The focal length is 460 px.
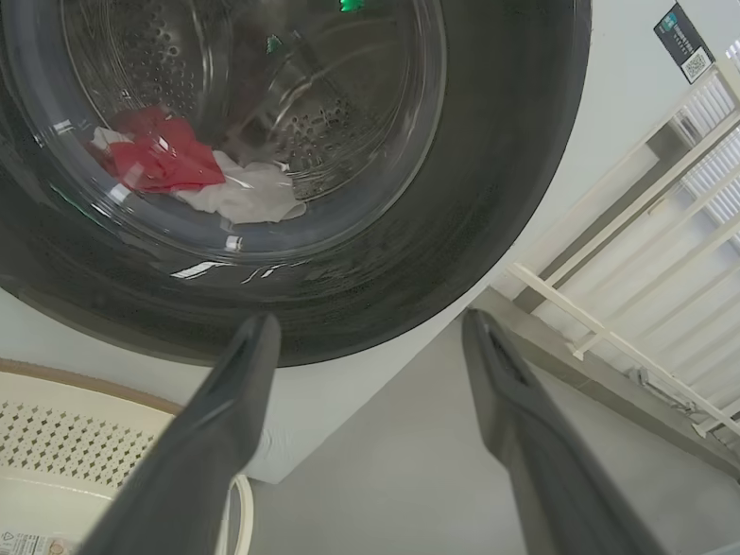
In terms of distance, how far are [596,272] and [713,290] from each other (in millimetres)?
522

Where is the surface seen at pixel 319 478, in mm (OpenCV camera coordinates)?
(-78, 318, 725)

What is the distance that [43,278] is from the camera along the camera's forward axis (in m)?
0.365

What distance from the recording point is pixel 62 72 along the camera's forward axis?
1.194 feet

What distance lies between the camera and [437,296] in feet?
1.336

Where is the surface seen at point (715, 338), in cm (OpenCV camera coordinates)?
(157.2, 27.6, 200.1)

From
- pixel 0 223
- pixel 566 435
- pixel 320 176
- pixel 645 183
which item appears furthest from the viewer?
pixel 645 183

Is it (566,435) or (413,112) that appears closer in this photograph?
(566,435)

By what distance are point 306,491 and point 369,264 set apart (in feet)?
1.478

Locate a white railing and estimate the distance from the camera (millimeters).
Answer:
(725,227), 1617 millimeters

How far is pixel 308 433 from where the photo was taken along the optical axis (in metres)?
0.574

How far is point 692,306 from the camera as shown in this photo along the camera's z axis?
1867mm

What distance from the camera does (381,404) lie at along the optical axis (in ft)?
3.143

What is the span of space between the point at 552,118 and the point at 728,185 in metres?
1.667

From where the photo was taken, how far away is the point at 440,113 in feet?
1.112

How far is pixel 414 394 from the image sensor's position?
3.478ft

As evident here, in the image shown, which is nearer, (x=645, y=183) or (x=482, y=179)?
(x=482, y=179)

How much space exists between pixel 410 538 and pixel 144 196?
66.1cm
